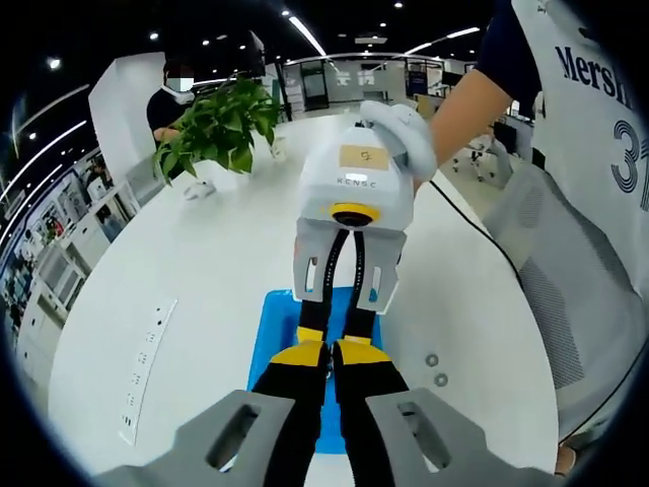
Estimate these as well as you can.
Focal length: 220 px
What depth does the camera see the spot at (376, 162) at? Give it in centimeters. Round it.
10 centimeters
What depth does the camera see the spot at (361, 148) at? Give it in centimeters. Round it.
11 centimeters
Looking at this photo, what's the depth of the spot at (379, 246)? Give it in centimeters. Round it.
16 centimeters
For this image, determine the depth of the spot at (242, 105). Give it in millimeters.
435 millimeters
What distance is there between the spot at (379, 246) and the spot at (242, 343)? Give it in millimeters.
210 millimeters
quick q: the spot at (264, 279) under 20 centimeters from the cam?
no
